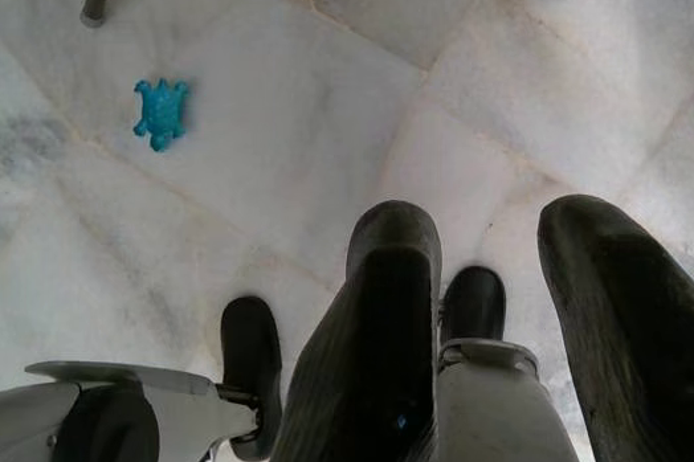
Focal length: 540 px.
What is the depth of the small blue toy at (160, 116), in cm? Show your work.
Real span ≈ 9.0 cm
Endpoints: (160, 151), (162, 80)
Span in the image = √((162 − 160)² + (151 − 80)²) = 71 px
Depth = focal length × real span / span in the image = 540 × 9.0 / 71 = 68.5 cm
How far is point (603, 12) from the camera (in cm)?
63.8
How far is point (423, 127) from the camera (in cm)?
65.0
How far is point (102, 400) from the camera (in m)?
0.312
